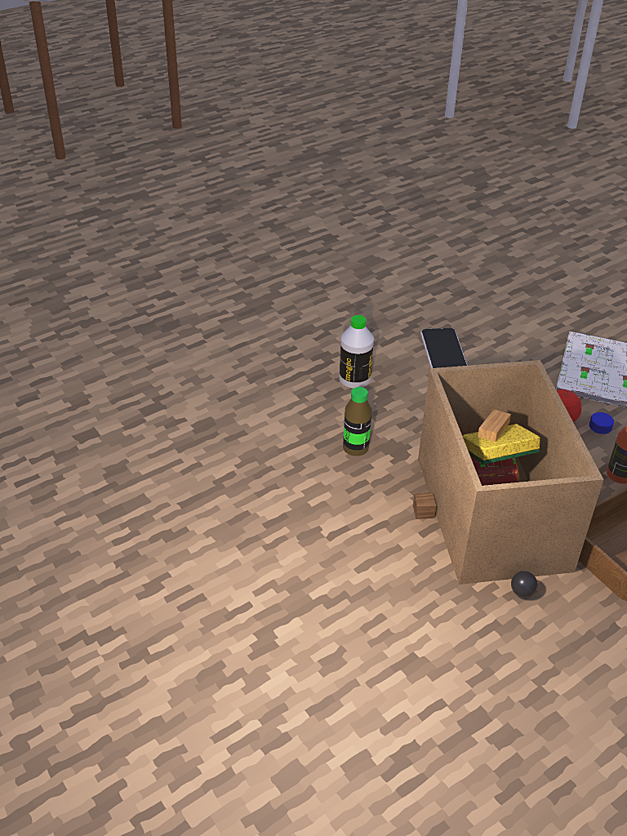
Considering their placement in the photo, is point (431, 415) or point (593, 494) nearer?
point (593, 494)

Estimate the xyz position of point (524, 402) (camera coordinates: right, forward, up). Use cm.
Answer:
(38.3, 170.5, 2.9)

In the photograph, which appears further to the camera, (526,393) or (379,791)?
(526,393)

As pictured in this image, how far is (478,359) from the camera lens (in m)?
2.017

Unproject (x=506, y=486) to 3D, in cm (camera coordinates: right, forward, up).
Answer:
(29.2, 142.0, -10.3)

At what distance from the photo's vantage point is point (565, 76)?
3.186 m

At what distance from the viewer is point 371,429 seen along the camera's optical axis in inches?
72.52

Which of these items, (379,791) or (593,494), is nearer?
(379,791)

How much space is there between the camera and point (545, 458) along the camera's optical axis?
5.381 feet

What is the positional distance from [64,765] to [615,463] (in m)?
1.069

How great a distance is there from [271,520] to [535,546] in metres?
0.454

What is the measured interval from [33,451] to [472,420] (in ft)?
2.702

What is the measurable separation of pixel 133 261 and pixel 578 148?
55.00 inches

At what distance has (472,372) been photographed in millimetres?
1640

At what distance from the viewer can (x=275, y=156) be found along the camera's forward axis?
2.727m

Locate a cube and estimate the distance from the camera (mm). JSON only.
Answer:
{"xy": [424, 505], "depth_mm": 1644}

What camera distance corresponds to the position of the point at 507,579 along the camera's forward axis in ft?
5.135

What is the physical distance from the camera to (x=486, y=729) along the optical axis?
1357 millimetres
